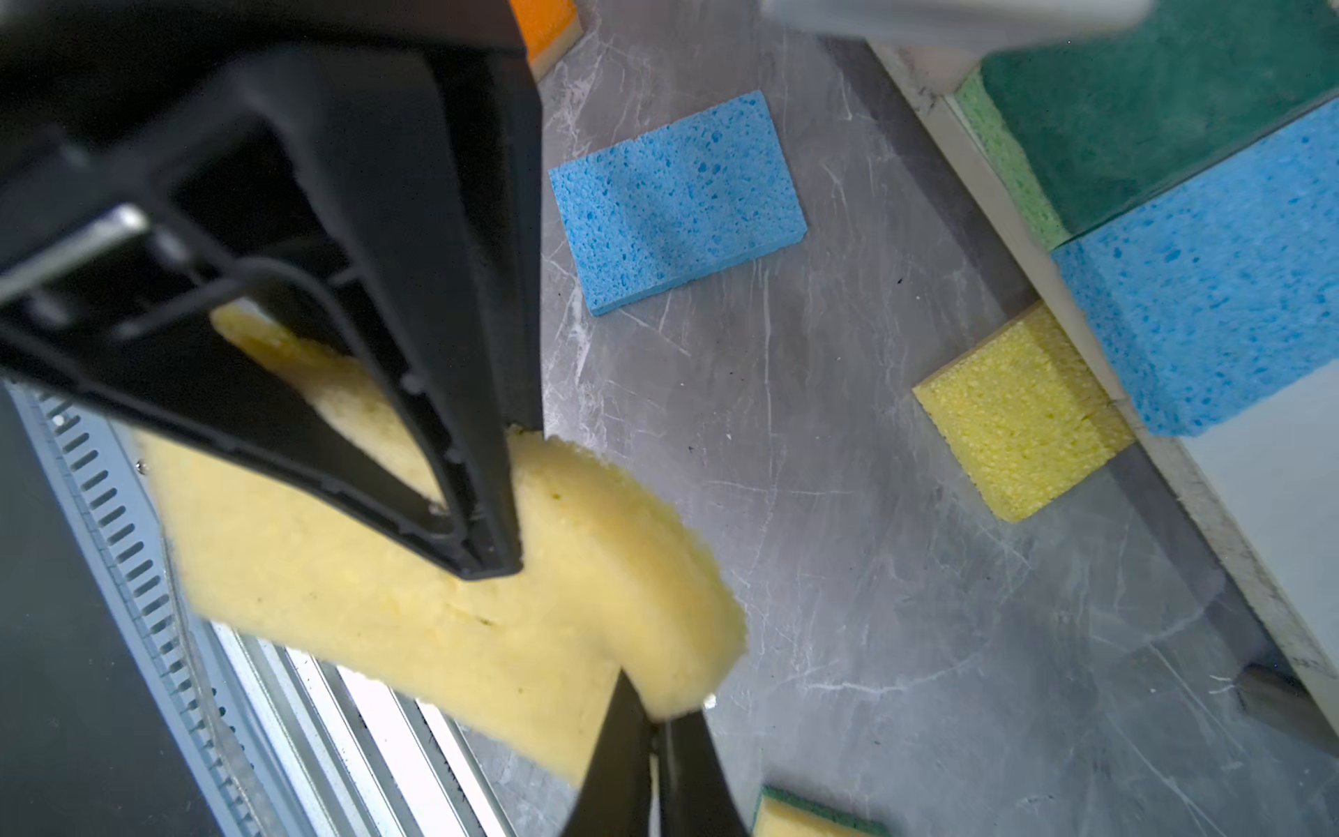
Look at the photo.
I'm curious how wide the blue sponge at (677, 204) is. 7.8cm
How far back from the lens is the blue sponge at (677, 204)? 24.4cm
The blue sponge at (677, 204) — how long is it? 11.9cm
